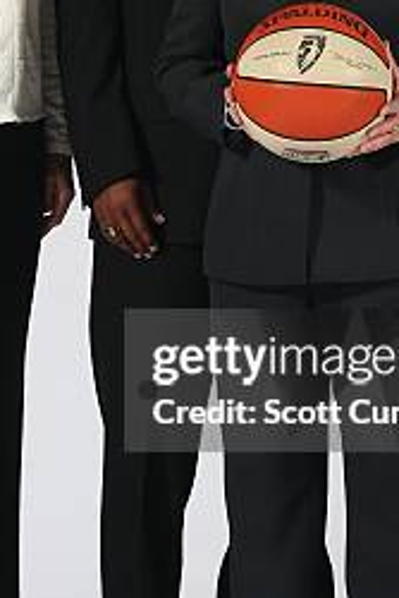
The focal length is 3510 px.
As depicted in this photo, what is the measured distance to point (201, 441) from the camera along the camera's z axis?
522cm

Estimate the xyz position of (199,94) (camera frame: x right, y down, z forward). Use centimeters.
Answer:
(0, -28, 475)

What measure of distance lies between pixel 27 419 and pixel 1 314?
1502 millimetres

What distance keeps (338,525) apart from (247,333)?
1.77m

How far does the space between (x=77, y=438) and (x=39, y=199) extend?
1.53 meters

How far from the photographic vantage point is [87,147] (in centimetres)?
503

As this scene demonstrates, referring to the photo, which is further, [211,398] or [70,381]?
[70,381]

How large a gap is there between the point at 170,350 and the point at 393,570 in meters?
0.51

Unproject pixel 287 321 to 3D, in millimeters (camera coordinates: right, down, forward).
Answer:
(120, 31, 4759)

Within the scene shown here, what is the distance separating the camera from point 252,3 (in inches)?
188

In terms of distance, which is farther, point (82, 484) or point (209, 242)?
point (82, 484)

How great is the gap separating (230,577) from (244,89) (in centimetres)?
77

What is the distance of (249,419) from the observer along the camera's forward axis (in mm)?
4821

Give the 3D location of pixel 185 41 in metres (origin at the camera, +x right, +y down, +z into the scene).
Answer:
(-0.02, -0.35, 4.83)

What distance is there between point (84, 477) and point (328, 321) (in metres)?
1.89

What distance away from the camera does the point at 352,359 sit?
476cm

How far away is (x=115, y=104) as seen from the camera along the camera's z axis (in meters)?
5.02

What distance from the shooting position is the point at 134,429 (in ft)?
16.8

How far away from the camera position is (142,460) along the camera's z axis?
5.12 meters

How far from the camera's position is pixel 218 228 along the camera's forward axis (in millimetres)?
4774

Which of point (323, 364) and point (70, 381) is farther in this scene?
point (70, 381)
